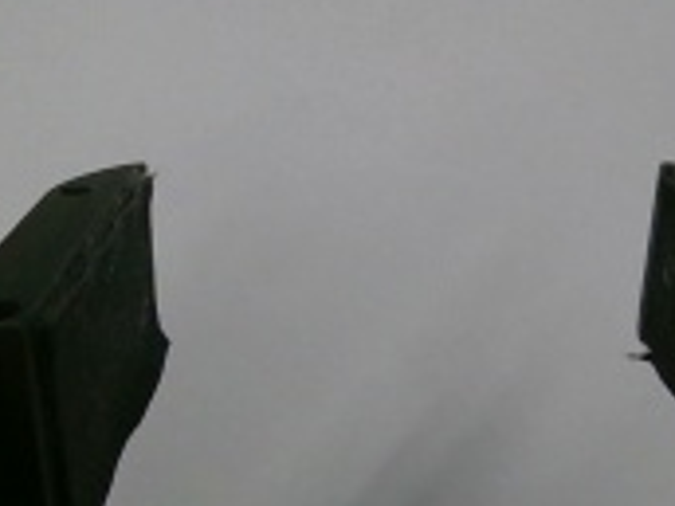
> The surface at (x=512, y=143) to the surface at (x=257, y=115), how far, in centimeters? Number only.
5.8
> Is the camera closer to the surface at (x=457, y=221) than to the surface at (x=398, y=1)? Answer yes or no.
yes
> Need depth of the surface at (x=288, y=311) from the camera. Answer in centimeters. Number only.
16.2
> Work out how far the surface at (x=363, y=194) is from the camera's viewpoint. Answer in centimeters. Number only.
18.0
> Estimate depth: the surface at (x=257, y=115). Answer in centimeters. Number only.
19.0
